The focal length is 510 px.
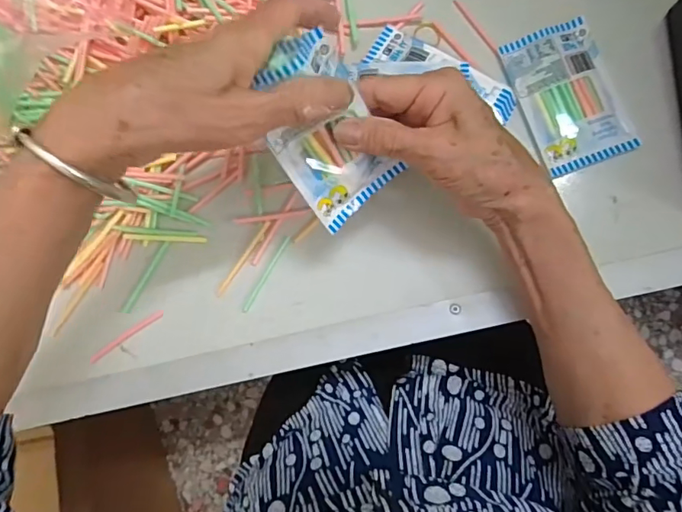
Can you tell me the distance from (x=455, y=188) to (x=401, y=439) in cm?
19.2

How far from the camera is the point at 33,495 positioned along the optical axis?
1.689ft

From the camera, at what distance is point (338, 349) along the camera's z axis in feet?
1.19

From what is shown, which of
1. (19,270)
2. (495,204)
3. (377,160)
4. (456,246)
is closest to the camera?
(19,270)

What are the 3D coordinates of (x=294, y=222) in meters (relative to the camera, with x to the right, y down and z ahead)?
(-0.034, -0.025, 0.376)

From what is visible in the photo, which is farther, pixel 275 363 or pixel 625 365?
pixel 275 363

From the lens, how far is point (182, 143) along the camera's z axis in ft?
0.75

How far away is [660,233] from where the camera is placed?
1.133 feet

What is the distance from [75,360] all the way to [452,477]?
0.29 metres

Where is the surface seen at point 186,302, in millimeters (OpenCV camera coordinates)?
(-115, 35, 384)

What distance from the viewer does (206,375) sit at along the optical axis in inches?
14.81

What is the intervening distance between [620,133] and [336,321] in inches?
9.48

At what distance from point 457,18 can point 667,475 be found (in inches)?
13.12

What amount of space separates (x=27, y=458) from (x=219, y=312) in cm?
30.1

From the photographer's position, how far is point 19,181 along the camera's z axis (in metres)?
0.22

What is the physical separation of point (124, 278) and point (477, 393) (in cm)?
29.4

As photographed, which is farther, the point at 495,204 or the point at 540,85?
the point at 540,85

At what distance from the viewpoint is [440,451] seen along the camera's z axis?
0.36 metres

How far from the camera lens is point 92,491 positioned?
0.75 metres

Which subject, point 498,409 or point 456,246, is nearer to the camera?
point 456,246

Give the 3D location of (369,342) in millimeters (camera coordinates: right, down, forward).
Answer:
(21, 61, 361)

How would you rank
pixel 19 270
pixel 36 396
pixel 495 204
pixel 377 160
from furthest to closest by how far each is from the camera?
pixel 36 396 → pixel 377 160 → pixel 495 204 → pixel 19 270

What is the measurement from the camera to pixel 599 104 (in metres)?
0.35
